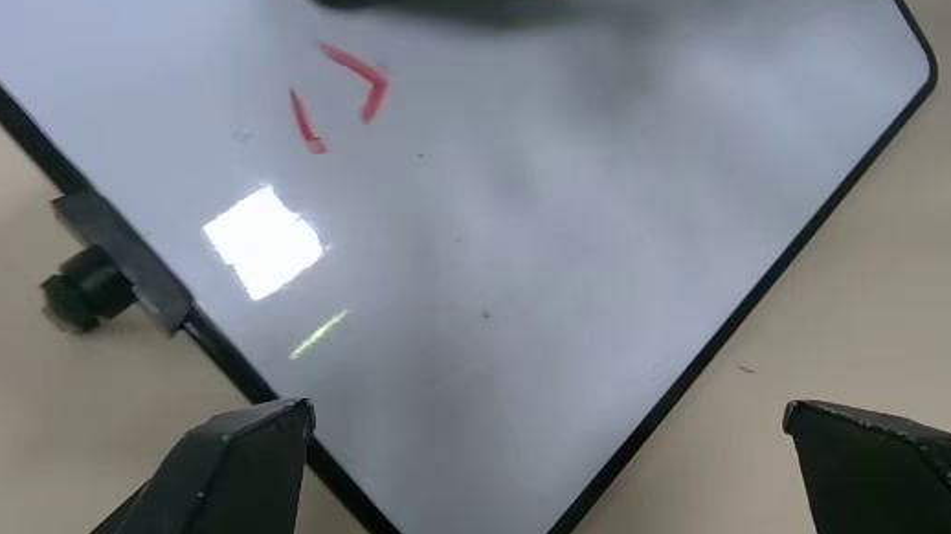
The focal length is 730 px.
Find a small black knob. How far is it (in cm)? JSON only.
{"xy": [87, 287], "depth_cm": 13.1}
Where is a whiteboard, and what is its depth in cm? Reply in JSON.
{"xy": [529, 287], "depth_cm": 17.3}
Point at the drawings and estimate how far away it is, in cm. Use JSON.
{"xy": [377, 87], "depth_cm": 16.4}
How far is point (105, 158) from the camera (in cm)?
13.8
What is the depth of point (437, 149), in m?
0.169
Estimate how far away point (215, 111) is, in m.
0.149
